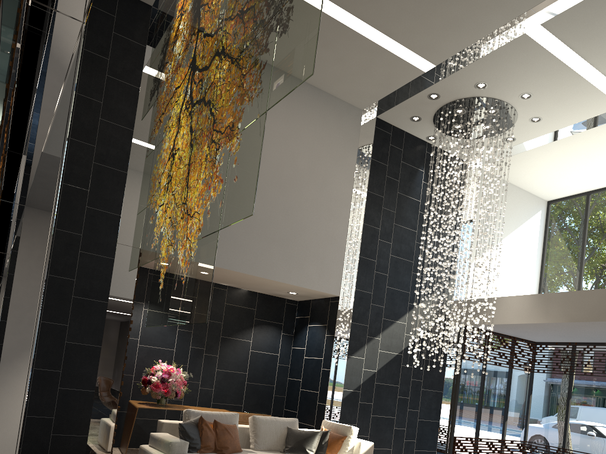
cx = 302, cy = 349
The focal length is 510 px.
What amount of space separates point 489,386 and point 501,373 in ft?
1.44

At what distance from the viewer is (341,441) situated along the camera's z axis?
6.56 metres

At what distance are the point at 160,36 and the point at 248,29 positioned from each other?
2.71 metres

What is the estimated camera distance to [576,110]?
303 inches

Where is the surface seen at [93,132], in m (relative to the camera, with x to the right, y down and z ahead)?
(-2.57, -2.66, 6.26)

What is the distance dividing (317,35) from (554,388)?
32.5 feet

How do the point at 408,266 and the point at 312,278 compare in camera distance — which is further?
the point at 408,266

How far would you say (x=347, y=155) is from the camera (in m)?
8.31

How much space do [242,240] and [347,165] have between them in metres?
2.35

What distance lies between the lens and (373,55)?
7.04 meters

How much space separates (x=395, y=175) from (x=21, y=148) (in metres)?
7.65

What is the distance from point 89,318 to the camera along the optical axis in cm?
628

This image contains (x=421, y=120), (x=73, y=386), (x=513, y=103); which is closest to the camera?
(x=73, y=386)

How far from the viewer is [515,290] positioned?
35.0ft

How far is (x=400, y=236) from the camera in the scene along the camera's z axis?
352 inches

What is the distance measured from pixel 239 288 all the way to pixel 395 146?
144 inches

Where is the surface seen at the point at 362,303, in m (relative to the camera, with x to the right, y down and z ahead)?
(0.99, -0.77, 8.53)

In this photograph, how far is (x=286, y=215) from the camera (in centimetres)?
772

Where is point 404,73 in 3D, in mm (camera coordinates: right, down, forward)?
(1459, -3977, 7333)

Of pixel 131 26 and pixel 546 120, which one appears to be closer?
pixel 131 26

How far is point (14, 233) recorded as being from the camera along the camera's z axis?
2070 millimetres

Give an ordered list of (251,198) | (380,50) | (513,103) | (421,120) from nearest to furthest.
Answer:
1. (251,198)
2. (380,50)
3. (513,103)
4. (421,120)

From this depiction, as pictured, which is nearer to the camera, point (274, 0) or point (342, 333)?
point (274, 0)
